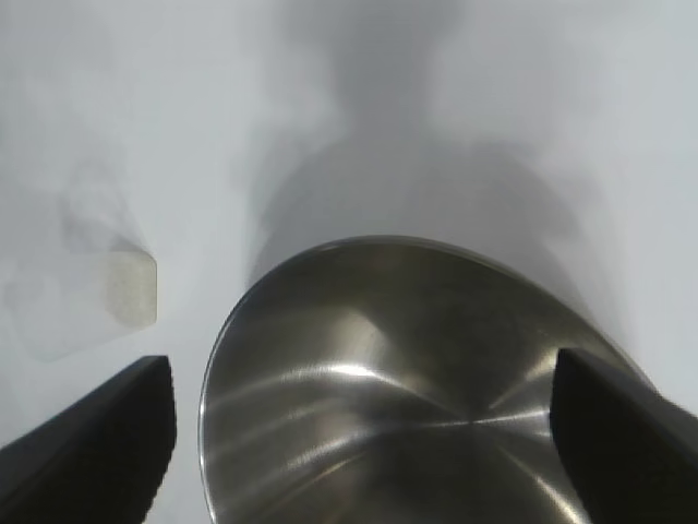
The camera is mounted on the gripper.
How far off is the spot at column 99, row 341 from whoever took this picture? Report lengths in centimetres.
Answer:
About 42.1 cm from the camera.
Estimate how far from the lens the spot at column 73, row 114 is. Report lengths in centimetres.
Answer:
I'd estimate 42.9 cm.
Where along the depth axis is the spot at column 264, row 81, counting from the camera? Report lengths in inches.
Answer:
Depth: 13.7 in.
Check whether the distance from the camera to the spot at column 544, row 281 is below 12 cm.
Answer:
no
